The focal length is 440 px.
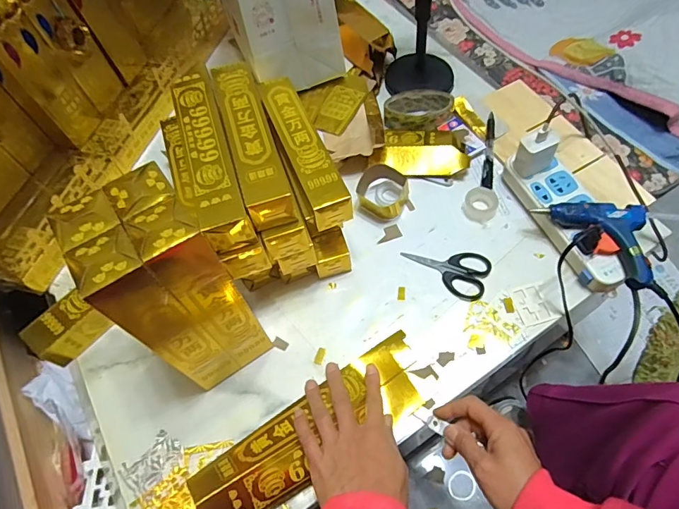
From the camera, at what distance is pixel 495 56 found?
115.3 centimetres

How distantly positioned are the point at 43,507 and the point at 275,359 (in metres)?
0.352

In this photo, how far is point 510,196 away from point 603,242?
13.7cm

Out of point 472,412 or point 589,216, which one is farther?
point 589,216

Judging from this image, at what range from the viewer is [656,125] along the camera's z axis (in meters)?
0.979

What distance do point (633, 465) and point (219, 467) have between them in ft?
1.238

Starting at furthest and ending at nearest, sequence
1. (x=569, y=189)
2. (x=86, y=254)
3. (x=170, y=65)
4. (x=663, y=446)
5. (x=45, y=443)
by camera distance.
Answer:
(x=170, y=65) → (x=45, y=443) → (x=569, y=189) → (x=663, y=446) → (x=86, y=254)

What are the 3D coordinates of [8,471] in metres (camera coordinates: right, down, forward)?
(-0.402, 0.266, 0.583)

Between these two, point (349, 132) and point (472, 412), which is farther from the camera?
point (349, 132)

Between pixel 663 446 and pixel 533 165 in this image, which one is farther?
pixel 533 165

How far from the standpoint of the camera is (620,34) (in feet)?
3.364

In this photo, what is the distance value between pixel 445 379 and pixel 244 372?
227mm

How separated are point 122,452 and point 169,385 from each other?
7.7cm

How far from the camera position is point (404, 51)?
29.08 inches

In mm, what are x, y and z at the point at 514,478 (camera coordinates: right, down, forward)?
(153, 195, 374)

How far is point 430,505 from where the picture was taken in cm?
75.1

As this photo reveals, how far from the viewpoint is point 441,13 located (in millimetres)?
1281

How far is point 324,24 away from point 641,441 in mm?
629

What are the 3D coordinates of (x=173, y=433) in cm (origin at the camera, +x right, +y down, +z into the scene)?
(-17.4, 18.9, 48.9)

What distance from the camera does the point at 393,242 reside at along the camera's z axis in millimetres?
569

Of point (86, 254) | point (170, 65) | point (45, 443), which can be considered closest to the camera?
point (86, 254)

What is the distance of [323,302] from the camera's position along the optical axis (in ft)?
1.774

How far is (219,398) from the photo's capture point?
19.79 inches
